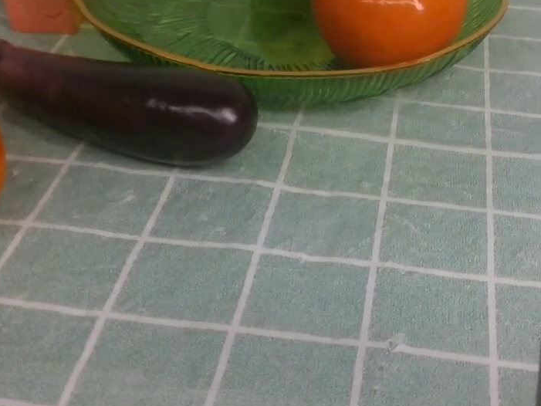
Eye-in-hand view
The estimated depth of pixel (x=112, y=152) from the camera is 0.339 m.
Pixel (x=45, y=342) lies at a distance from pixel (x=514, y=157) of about 0.217 m.
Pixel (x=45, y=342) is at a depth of 0.262 m.
